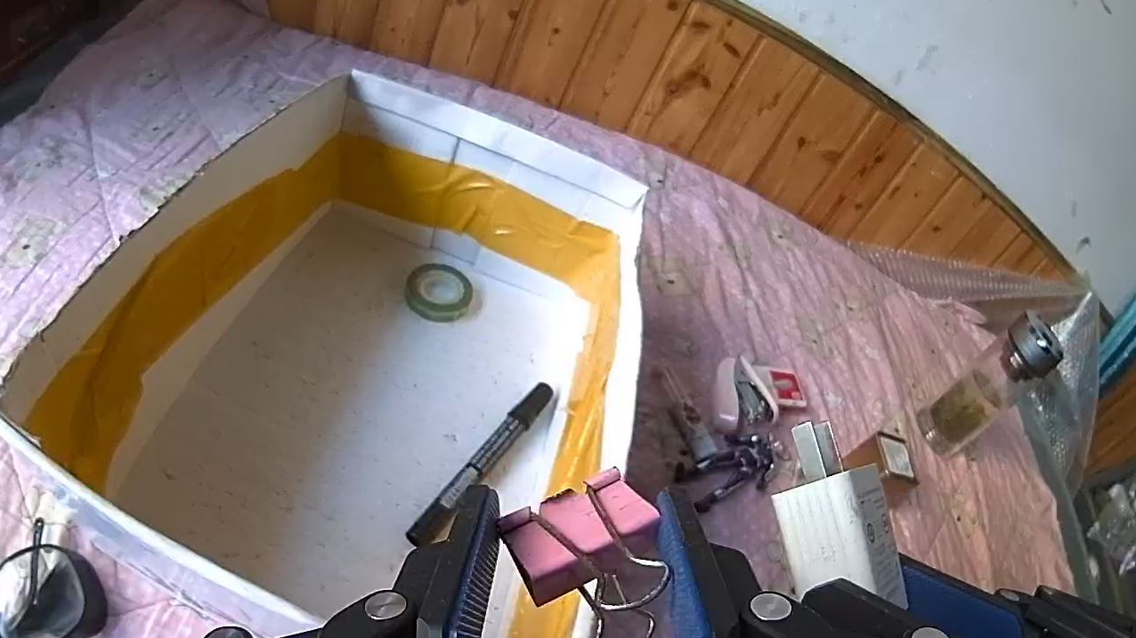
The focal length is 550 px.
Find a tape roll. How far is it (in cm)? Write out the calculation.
Pixel: (438, 294)
Edge pixels: (405, 292), (473, 292)
Size in the image = 473 - 405 = 68 px
Actual size: about 4.8 cm
Depth = focal length * actual size / size in the image = 550 * 4.8 / 68 = 38.8 cm
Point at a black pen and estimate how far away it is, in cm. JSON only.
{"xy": [537, 398], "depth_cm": 34.1}
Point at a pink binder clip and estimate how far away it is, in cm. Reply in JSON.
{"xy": [577, 542], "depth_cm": 11.5}
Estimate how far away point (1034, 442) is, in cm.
65.6
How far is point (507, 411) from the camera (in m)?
0.341
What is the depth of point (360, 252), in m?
0.376
